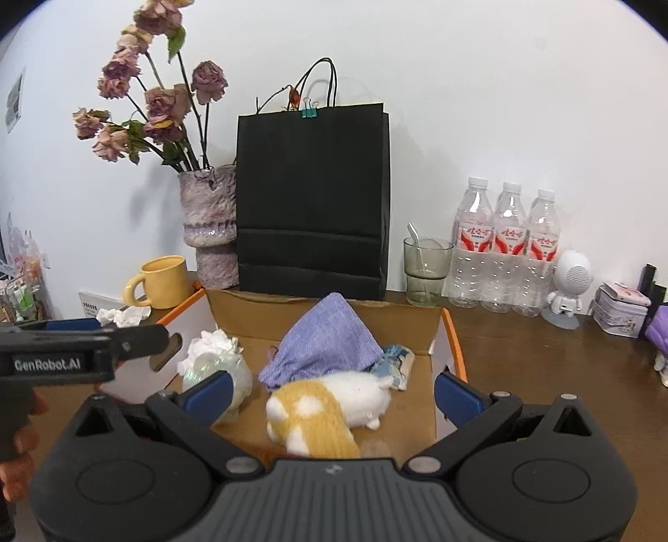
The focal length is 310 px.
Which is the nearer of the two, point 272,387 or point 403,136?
point 272,387

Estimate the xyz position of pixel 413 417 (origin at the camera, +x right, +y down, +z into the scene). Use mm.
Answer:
(80, 121, 295)

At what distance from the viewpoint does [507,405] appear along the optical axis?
3.09 inches

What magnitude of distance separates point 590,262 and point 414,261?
1.212 feet

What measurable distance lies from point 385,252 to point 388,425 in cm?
28.6

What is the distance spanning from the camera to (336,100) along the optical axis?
1.571 feet

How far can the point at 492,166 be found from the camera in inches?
17.80

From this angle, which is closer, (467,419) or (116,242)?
(467,419)

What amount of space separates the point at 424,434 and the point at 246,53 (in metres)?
0.720

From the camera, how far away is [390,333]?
38.8cm

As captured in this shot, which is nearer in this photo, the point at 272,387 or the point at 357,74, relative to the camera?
the point at 272,387

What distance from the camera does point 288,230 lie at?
49.3 centimetres

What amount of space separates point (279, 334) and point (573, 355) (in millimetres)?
450

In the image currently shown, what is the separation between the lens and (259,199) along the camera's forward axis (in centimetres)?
48.5

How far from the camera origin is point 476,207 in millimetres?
454

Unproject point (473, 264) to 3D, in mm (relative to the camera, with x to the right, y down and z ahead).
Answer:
(233, -61, 485)

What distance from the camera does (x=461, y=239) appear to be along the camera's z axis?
0.475m

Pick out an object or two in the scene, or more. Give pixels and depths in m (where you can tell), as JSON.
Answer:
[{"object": "glass", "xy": [426, 267]}, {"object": "purple knitted pouch", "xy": [324, 344], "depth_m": 0.335}, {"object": "yellow-and-white plush toy", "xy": [326, 407], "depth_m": 0.241}, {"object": "small blue-and-white packet", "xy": [397, 363], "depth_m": 0.348}]
